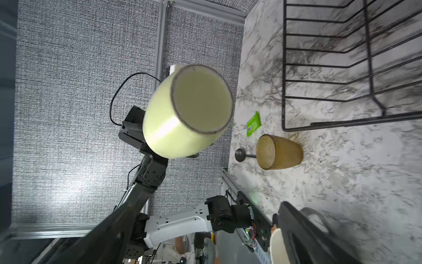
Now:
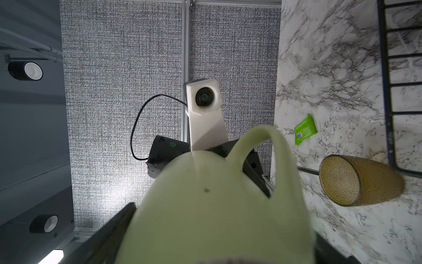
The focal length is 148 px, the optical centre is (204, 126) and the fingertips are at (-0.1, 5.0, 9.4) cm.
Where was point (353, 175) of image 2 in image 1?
[272, 145]
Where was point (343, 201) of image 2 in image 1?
[266, 165]
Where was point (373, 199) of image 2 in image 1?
[284, 163]
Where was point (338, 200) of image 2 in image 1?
[263, 164]
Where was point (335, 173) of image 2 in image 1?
[264, 147]
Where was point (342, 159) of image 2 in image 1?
[268, 136]
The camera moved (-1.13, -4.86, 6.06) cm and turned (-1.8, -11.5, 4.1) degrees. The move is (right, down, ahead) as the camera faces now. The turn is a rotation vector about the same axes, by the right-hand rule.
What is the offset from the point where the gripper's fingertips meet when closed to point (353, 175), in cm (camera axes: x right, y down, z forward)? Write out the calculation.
Match in image 1: (272, 145)
Lens distortion: small
Without the rotation = (272, 145) rotated by (1.8, 11.5, -4.1) degrees = (313, 136)
Parallax in x = 313 - 353 = -40 px
Pixels from centre = 313 - 204 = 109 px
Depth = (focal length * move right - pixels from centre * move ahead) / parallax = (148 * (-1.13) - 109 * 6.06) / (-40) = (-167.24 - 660.54) / (-40) = -827.78 / (-40) = 20.7 cm
Right of the camera: about 21.0 cm
Down from the camera: about 6.5 cm
From the fingertips = (right, down, depth) - fingertips = (21.0, 6.5, 20.7) - (-0.1, 5.0, 9.4) = (21.1, 1.5, 11.3) cm
Would closing now pinch that exact spot? no
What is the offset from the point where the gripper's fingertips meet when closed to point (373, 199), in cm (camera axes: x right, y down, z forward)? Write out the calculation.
Match in image 1: (284, 163)
Lens distortion: small
Without the rotation = (284, 163) rotated by (1.8, 11.5, -4.1) degrees = (330, 155)
Parallax in y = 155 - 199 = -44 px
Pixels from centre = 155 - 126 = 29 px
Depth = (focal length * move down - pixels from centre * move ahead) / parallax = (148 * (-4.86) - 29 * 6.06) / (-44) = (-719.28 - 175.74) / (-44) = -895.02 / (-44) = 20.3 cm
Right of the camera: about 23.3 cm
Down from the camera: about 9.4 cm
From the fingertips = (right, down, depth) - fingertips = (23.3, 9.4, 20.3) - (-0.1, 5.0, 9.4) = (23.4, 4.4, 10.9) cm
Would closing now pinch that exact spot? no
